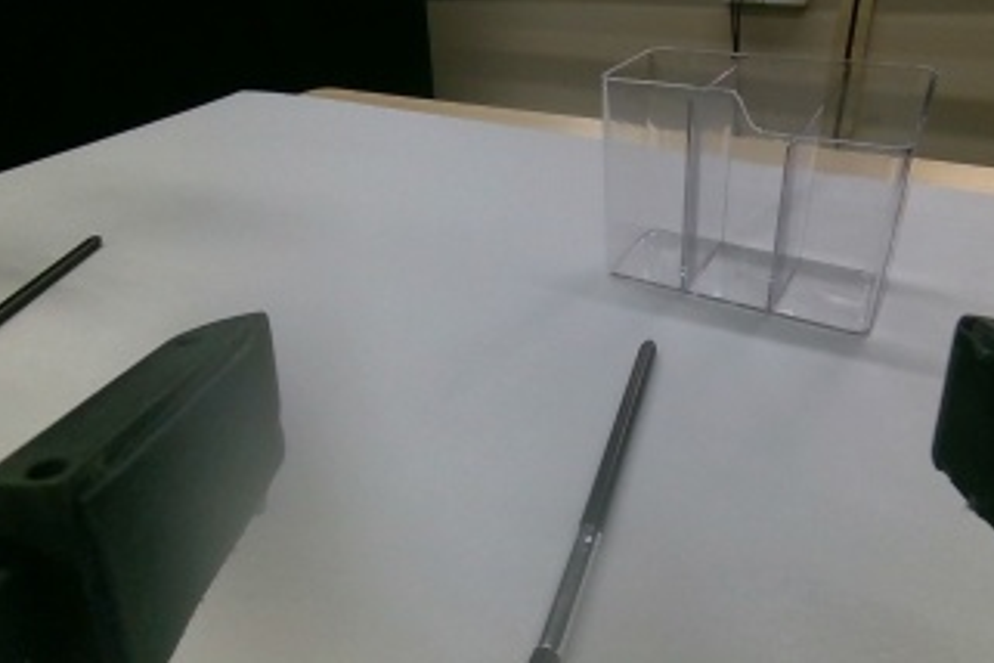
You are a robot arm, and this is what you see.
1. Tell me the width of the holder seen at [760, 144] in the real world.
The holder seen at [760, 144]: about 126 mm.
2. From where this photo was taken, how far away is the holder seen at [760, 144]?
Depth: 270 mm.
